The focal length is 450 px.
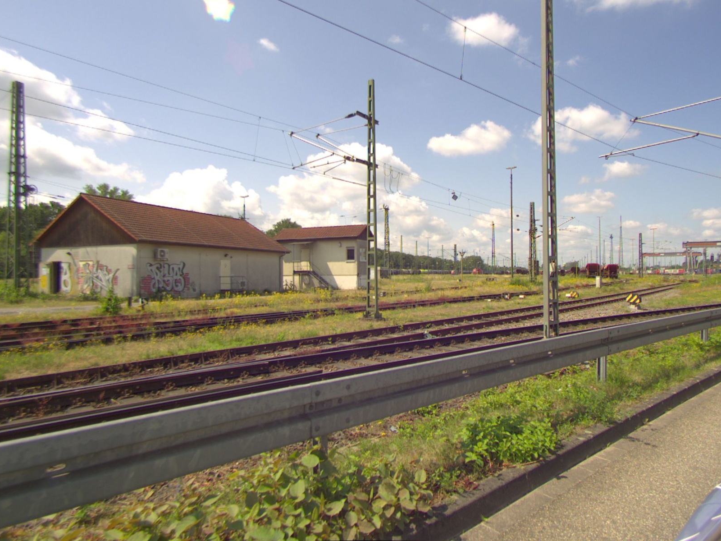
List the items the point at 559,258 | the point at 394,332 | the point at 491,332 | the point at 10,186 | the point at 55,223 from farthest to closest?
the point at 55,223, the point at 10,186, the point at 394,332, the point at 491,332, the point at 559,258

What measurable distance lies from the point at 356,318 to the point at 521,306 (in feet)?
34.5

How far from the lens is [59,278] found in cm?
2983

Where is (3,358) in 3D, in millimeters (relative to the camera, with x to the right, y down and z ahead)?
(-6703, 1594, 8601)

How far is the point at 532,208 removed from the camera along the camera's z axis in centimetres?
4837

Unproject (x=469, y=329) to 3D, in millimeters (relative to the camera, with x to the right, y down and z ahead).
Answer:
(3310, 1702, 13448)

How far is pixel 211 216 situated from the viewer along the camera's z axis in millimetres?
38409

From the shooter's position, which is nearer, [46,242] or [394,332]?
[394,332]

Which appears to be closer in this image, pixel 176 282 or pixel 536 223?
pixel 176 282

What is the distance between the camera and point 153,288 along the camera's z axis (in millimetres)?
28181

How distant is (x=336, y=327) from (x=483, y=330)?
14.8ft

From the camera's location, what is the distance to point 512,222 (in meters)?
46.7

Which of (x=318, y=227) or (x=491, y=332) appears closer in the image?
(x=491, y=332)

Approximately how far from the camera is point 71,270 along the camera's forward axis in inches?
1160

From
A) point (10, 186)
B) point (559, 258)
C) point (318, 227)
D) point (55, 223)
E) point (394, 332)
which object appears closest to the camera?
point (559, 258)

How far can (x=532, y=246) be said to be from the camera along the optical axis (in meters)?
48.0

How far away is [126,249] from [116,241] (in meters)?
1.01

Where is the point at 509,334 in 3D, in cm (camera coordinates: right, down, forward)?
(421, 173, 1252)

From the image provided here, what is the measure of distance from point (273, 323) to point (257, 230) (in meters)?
28.4

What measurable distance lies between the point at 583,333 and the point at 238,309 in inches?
534

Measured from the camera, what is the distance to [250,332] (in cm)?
1261

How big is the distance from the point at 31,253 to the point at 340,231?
2432 cm

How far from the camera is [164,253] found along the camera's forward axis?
92.6 feet
